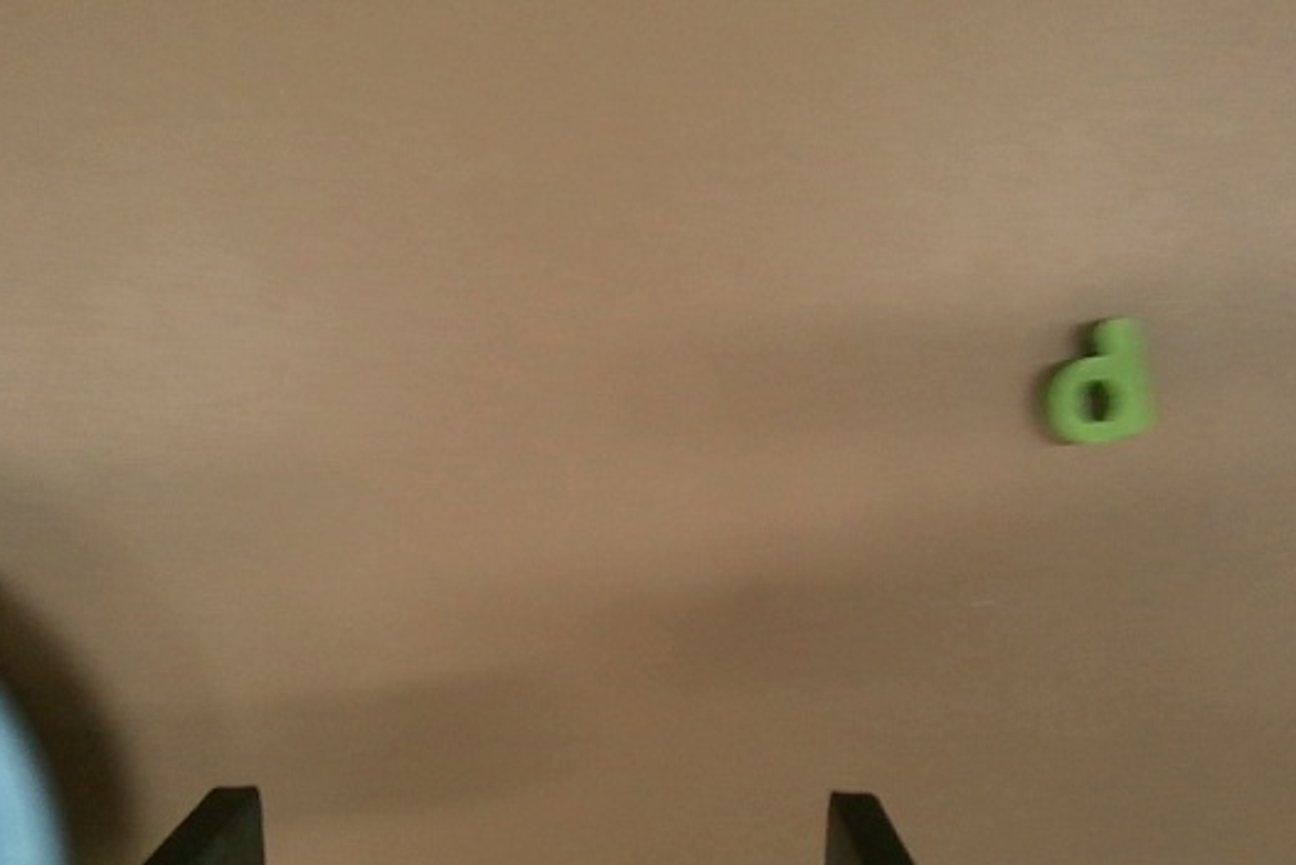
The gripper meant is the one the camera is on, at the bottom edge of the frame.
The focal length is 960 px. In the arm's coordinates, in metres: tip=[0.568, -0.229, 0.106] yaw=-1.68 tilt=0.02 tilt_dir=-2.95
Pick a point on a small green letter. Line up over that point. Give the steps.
Small green letter: at (1097, 397)
Spot straight below the gripper: (566, 657)
Gap right in the image ≈ 0.150 m
Gap up in the image ≈ 0.072 m
Image right, in the arm's axes = (cos(yaw), sin(yaw)) = (cos(-1.68), sin(-1.68)) = (-0.109, -0.994)
Image up, in the arm's axes = (-sin(yaw), cos(yaw)) = (0.994, -0.109)
Move = gap right * image right + gap up * image up = 0.150 * (-0.109, -0.994) + 0.072 * (0.994, -0.109) = (0.055, -0.157) m
Goal = tip + move = (0.568, -0.229) + (0.055, -0.157) = (0.623, -0.386) m
Distance to move = sqrt(0.055^2 + (-0.157)^2) = 0.166 m
Lined up before the move (within 0.02 m)? 0.166 >= 0.02, so no
